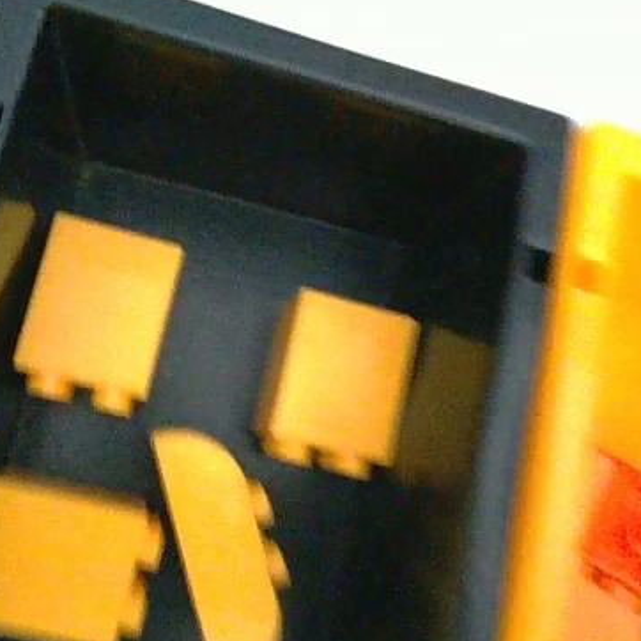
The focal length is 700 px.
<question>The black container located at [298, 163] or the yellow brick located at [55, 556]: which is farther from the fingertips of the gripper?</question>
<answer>black container</answer>
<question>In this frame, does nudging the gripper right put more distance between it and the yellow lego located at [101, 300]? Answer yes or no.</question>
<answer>yes</answer>
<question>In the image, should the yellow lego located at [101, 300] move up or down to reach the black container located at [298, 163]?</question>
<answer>up</answer>
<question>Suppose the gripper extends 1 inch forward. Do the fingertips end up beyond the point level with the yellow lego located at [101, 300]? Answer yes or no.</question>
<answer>no</answer>
